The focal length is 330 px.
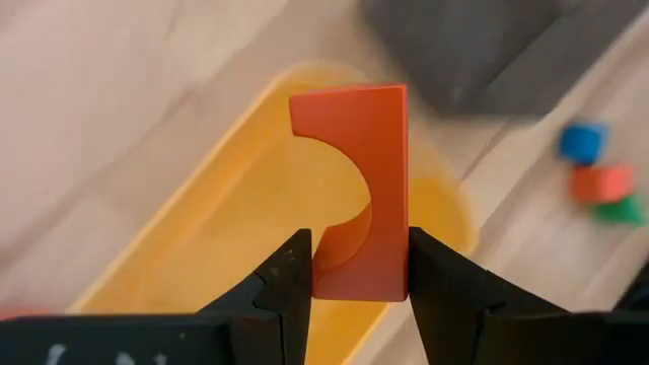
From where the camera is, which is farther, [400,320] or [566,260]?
[566,260]

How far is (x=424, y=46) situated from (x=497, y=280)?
0.776ft

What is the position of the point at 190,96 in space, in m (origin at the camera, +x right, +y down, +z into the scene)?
(-0.091, -0.059, 0.218)

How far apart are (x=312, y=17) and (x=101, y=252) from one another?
214 millimetres

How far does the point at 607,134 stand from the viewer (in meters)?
0.320

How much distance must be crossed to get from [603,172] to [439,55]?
178 millimetres

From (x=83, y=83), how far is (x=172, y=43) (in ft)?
0.195

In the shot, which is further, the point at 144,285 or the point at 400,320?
the point at 400,320

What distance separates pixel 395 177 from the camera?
0.286 feet

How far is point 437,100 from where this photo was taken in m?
0.266

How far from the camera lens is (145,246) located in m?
0.215

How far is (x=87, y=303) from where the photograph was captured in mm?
208

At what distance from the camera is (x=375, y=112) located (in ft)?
0.271

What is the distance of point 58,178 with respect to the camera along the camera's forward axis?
0.201m

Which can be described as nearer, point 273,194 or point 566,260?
point 273,194

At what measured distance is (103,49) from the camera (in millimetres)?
202

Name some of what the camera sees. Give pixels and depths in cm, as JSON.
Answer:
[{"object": "red-orange block", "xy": [387, 183], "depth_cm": 8.8}]

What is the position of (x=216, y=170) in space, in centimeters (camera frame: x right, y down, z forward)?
(-7.6, -1.0, 22.4)
